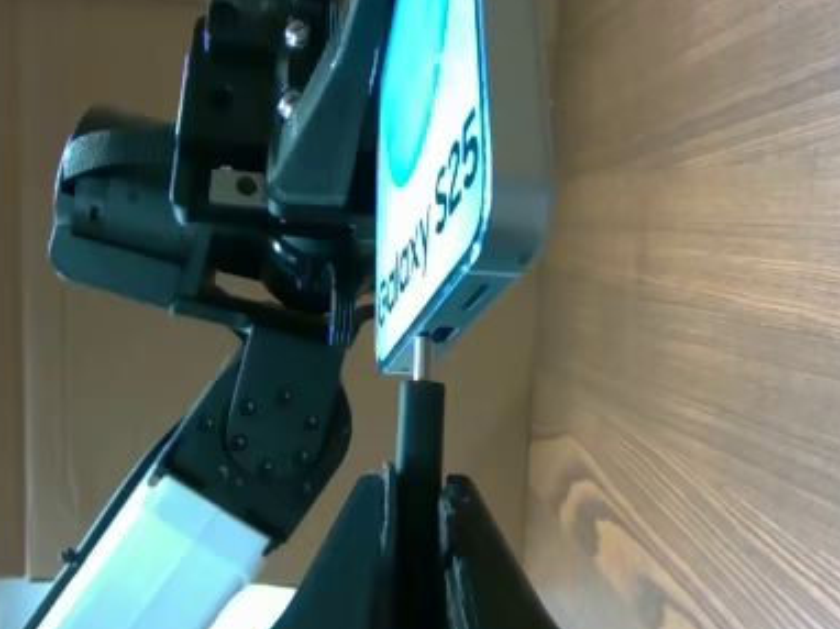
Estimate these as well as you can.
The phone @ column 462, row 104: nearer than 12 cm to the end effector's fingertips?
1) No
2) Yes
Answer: 2) Yes
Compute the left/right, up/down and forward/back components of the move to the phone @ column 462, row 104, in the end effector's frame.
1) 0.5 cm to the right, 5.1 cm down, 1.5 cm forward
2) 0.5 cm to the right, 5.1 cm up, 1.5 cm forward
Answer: 2) 0.5 cm to the right, 5.1 cm up, 1.5 cm forward
